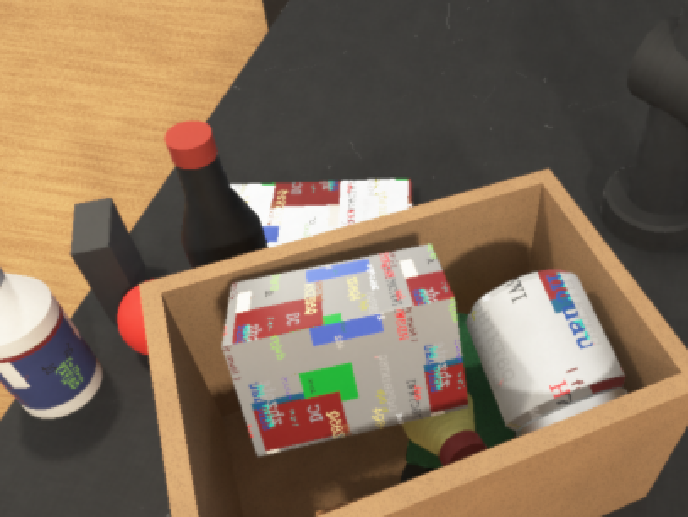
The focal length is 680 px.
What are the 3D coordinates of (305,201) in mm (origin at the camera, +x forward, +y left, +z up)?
(723, 38, 60)

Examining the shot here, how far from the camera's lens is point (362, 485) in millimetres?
529

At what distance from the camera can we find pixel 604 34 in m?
0.908

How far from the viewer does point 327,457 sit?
548 mm

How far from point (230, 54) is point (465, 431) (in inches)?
84.43

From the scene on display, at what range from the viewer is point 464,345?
50.4cm

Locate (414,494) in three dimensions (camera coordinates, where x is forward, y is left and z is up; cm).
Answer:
(35.0, -3.7, -12.1)

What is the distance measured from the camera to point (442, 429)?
43.6 cm

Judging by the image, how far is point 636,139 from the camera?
759 millimetres

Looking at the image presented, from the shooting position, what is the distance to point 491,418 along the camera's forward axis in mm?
484

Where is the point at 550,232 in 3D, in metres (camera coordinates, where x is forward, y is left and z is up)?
(0.499, -0.157, 0.020)

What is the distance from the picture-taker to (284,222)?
2.316 ft

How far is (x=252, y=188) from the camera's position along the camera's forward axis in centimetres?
74.4
